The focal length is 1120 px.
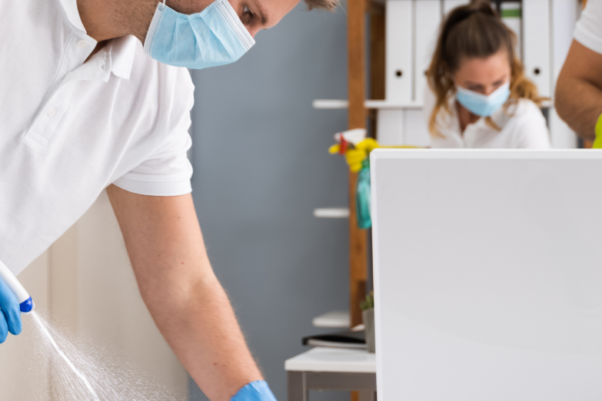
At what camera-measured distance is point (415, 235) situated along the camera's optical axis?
1.01 meters

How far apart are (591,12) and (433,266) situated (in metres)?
1.27

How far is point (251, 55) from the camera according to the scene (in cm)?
395

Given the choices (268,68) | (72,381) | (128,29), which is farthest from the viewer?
(268,68)

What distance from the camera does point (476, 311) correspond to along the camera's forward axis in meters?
1.01

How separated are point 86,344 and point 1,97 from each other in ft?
7.24

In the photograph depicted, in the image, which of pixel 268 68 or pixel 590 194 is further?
pixel 268 68

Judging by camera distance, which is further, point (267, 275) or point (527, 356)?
point (267, 275)

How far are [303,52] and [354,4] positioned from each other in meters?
0.38

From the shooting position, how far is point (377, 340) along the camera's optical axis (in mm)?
1023

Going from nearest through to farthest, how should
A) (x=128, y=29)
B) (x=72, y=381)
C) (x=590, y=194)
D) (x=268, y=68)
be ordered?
(x=590, y=194) → (x=128, y=29) → (x=72, y=381) → (x=268, y=68)

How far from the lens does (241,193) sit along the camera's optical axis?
4.01 metres

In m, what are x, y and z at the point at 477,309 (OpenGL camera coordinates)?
(0.16, -0.10, -1.01)

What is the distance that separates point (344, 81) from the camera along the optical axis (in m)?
3.89

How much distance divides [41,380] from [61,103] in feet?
5.94

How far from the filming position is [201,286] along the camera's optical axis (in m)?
1.57

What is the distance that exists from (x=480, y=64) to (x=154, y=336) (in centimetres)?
157

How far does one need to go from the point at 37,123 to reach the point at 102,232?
2.13 m

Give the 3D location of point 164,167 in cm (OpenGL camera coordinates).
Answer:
(-19, 5, -158)

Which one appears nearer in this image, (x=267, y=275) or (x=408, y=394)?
(x=408, y=394)

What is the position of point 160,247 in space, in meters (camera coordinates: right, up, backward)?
(-0.20, -0.07, -1.59)

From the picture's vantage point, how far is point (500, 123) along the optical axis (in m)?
3.12

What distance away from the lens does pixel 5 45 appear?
1.37 metres
